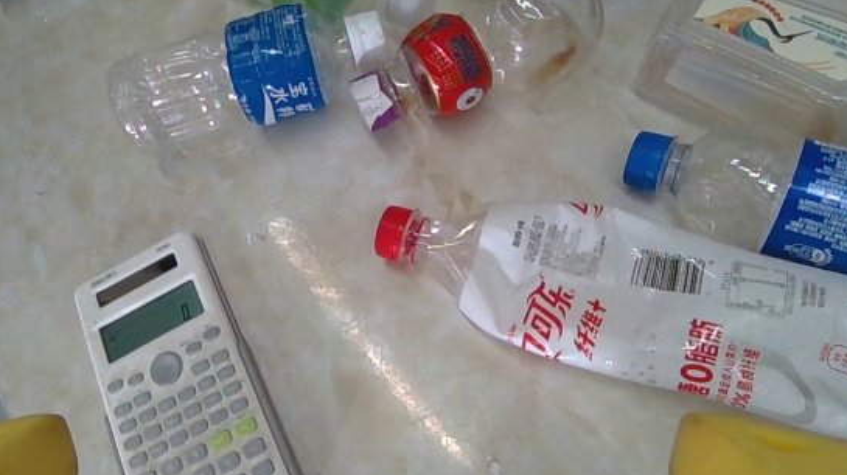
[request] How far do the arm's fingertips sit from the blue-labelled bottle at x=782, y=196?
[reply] about 25.4 centimeters
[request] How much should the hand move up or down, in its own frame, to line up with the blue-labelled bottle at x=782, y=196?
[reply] 3.6 centimeters down
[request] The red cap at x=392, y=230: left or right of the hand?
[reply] right
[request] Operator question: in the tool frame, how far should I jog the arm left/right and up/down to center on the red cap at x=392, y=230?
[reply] 1.2 centimeters right, 7.2 centimeters down
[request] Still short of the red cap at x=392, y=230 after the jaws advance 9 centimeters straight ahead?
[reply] yep
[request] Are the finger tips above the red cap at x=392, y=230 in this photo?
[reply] nope
